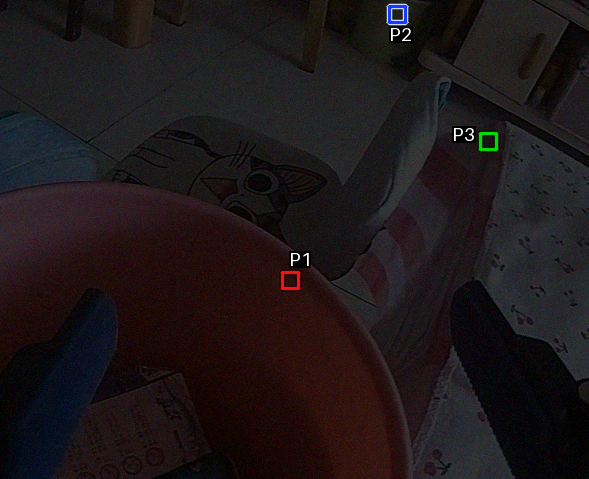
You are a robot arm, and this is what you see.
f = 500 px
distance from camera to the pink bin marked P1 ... 20 cm
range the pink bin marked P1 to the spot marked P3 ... 33 cm
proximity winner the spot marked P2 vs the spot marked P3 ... The spot marked P3
